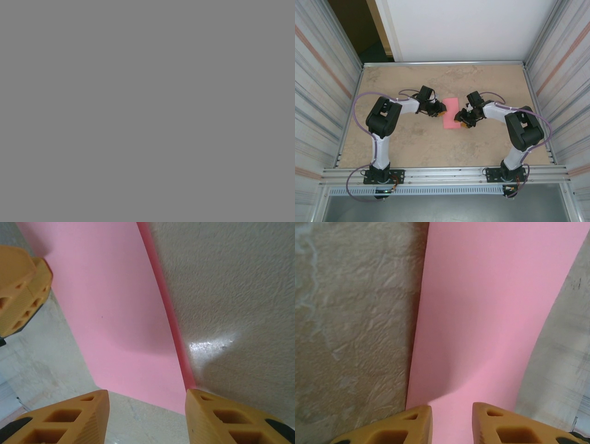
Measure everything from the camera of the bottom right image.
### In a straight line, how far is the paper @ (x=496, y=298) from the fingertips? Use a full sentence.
The paper @ (x=496, y=298) sits 2.2 in from the gripper's fingertips.

